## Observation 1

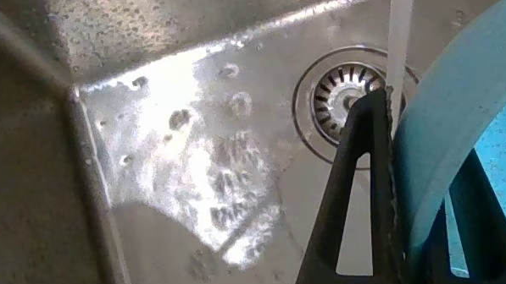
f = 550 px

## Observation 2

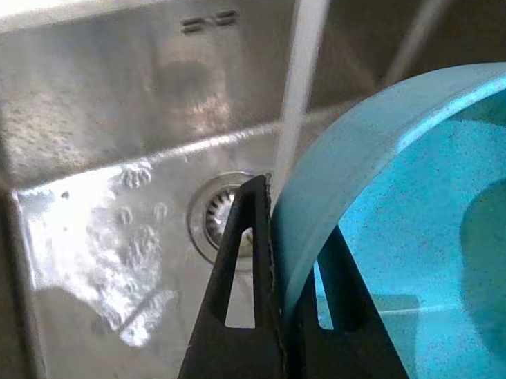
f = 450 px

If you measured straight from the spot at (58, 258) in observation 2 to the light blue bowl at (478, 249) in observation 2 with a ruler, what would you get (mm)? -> 400 mm
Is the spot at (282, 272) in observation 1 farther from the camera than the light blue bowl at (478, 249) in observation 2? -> yes
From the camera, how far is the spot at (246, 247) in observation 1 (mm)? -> 449 mm
